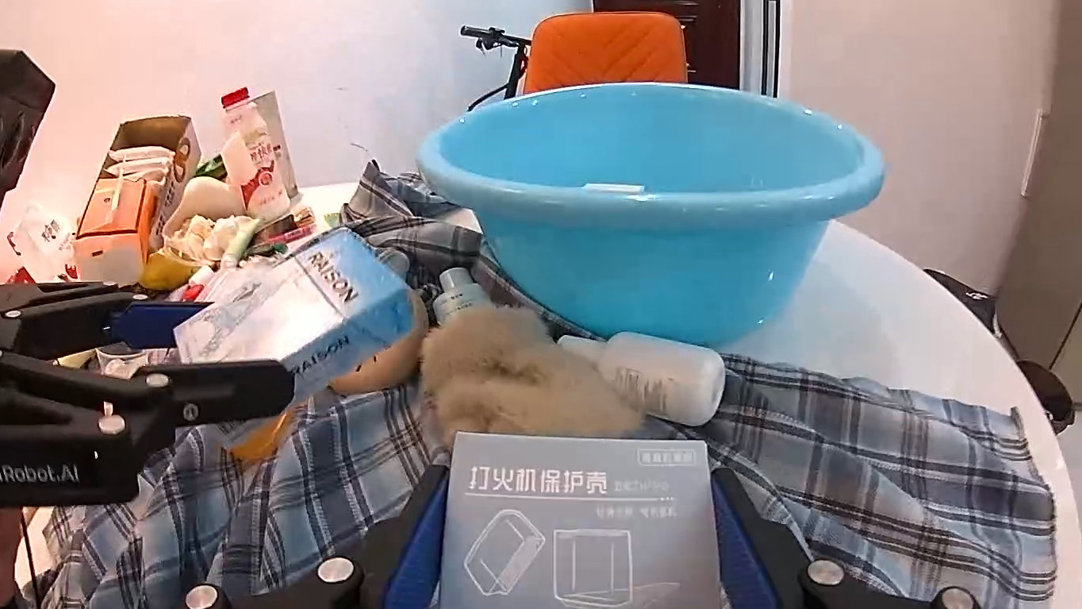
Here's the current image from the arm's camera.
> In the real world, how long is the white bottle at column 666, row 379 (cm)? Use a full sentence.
Measured end to end, the white bottle at column 666, row 379 is approximately 6.8 centimeters.
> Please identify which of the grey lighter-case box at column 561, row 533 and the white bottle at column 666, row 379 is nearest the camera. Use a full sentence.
Between the grey lighter-case box at column 561, row 533 and the white bottle at column 666, row 379, the one that comes first in depth is the grey lighter-case box.
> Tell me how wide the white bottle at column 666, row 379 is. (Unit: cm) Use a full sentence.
A gripper closing on the white bottle at column 666, row 379 needs an opening of about 3.4 centimeters.
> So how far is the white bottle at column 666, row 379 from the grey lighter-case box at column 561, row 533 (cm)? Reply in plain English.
Straight-line distance, the white bottle at column 666, row 379 to the grey lighter-case box at column 561, row 533: 13.7 centimeters.
